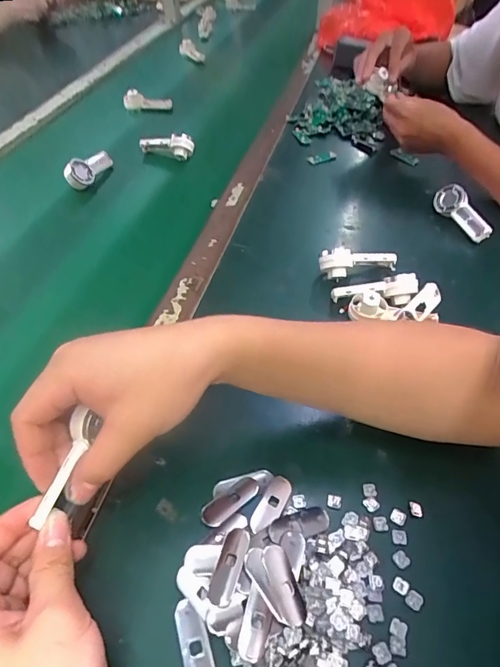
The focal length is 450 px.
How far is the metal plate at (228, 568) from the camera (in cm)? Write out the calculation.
Endpoints: (242, 528), (215, 606)
True size ≈ 5.7 cm
Size in the image = √((242 - 215)² + (606 - 528)²) = 83 px
Depth = focal length × true size / size in the image = 450 × 5.7 / 83 = 30.9 cm
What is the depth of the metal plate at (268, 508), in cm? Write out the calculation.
Endpoints: (283, 477), (254, 534)
True size ≈ 5.0 cm
Size in the image = √((283 - 254)² + (534 - 477)²) = 64 px
Depth = focal length × true size / size in the image = 450 × 5.0 / 64 = 35.2 cm
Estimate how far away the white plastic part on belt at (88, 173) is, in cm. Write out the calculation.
Endpoints: (68, 184), (105, 151)
True size ≈ 7.3 cm
Size in the image = √((105 - 68)² + (184 - 151)²) = 50 px
Depth = focal length × true size / size in the image = 450 × 7.3 / 50 = 65.7 cm
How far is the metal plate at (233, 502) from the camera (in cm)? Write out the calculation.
Endpoints: (202, 523), (256, 481)
True size ≈ 5.4 cm
Size in the image = √((256 - 202)² + (523 - 481)²) = 68 px
Depth = focal length × true size / size in the image = 450 × 5.4 / 68 = 35.7 cm
